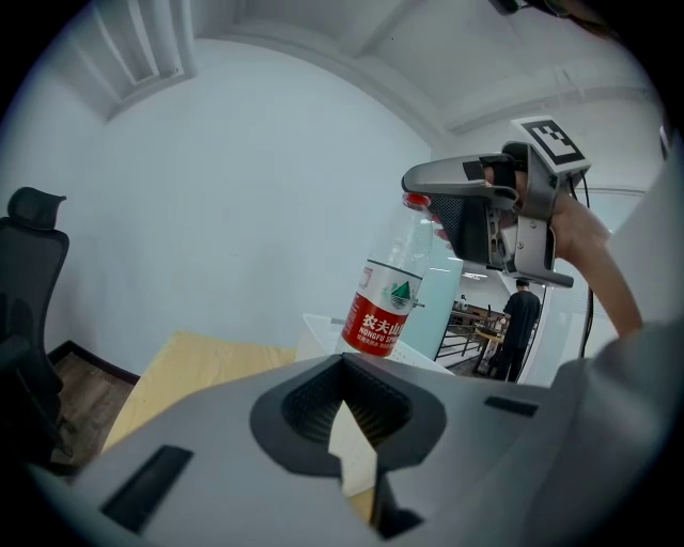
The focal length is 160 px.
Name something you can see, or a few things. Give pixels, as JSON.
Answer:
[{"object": "red label", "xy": [376, 326]}]

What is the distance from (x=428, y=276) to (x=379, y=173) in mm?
923

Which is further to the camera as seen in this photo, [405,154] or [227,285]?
[405,154]

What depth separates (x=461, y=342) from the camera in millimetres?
3038

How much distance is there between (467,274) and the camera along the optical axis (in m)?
3.620

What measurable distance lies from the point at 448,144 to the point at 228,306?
3080mm

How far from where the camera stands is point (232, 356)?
41.7 centimetres

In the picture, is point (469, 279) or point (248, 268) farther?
point (469, 279)

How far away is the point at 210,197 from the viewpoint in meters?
0.631

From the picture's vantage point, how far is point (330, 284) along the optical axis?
0.992 m

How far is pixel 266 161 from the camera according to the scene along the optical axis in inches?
28.45

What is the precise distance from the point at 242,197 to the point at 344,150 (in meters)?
0.697

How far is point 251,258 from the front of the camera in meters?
0.771

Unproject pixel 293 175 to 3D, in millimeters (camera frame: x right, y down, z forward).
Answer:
(-267, -542, 799)

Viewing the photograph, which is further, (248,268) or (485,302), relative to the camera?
(485,302)

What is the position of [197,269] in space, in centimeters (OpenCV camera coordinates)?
(-72.4, -1.8, 65.3)

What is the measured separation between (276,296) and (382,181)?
104.6cm

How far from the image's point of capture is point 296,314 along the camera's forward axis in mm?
919
